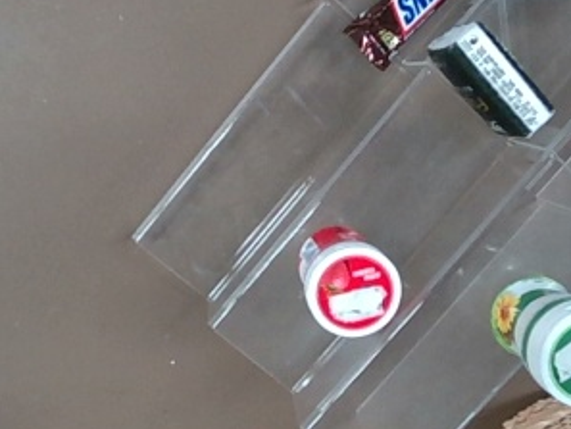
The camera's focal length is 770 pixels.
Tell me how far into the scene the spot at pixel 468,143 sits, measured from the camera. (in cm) That's 60.7 cm.
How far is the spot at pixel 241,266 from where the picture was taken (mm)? It's 605 mm away.
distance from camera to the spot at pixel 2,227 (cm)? 59.7 cm, roughly.
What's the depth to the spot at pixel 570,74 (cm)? It's 59.6 cm away.
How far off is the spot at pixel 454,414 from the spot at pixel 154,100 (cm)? Roughly 32.0 cm.
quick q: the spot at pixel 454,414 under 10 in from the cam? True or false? False.
